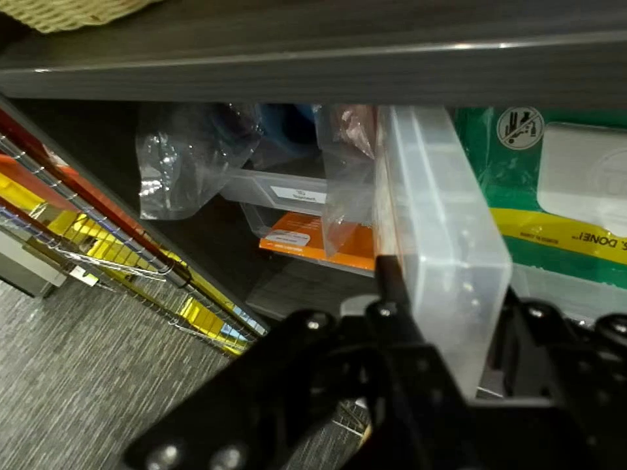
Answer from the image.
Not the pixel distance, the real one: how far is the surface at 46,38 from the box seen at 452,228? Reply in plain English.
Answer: Estimated: 36 cm.
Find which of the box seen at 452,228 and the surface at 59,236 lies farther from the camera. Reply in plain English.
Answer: My answer is the surface at 59,236.
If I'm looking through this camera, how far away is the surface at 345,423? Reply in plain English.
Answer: Depth: 170 cm.
